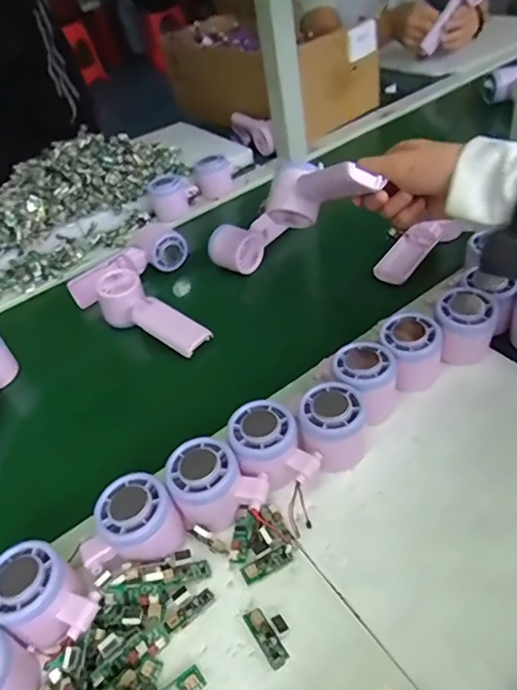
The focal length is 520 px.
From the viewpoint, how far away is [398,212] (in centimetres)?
47.2

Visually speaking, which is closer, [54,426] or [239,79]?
[54,426]

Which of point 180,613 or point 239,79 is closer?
point 180,613

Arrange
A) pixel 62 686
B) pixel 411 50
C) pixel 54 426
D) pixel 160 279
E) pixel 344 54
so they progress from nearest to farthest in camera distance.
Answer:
1. pixel 62 686
2. pixel 54 426
3. pixel 160 279
4. pixel 344 54
5. pixel 411 50

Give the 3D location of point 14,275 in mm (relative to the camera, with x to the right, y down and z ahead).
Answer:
(-347, -99, 745)

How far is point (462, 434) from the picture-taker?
449 millimetres

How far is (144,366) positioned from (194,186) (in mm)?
340

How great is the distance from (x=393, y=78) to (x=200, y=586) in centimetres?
106.8

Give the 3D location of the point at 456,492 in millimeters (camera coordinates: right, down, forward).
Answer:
(159, 118, 422)

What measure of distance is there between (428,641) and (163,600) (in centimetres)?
18.4

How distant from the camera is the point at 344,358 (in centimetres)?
46.8

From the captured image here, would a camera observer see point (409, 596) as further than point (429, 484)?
No

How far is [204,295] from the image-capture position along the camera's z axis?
2.445ft

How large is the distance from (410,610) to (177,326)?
1.239ft

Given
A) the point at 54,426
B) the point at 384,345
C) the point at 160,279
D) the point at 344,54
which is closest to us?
the point at 384,345

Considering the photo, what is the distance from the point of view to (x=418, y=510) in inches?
16.34

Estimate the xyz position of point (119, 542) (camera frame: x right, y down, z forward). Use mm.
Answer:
(-99, 141, 374)

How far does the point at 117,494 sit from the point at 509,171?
1.259 feet

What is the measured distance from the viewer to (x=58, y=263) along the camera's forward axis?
0.77 meters

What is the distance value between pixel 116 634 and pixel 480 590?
0.26 meters

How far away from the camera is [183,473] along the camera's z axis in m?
0.40

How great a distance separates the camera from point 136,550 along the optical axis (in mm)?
384

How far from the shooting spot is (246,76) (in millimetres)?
931
